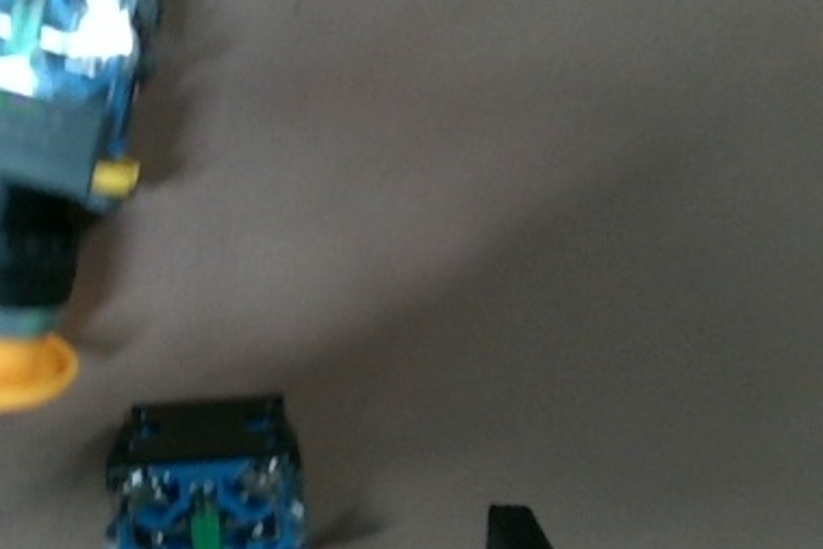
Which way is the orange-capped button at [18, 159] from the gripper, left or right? left
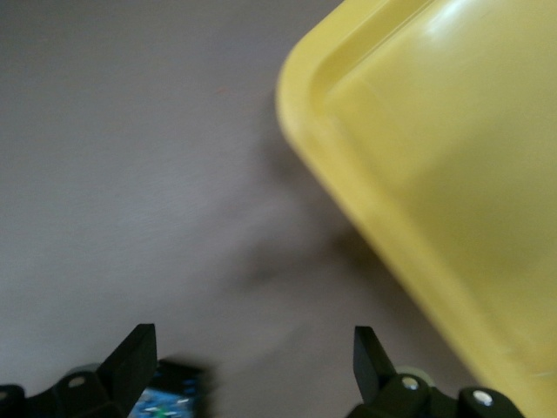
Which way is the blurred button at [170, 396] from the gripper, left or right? left
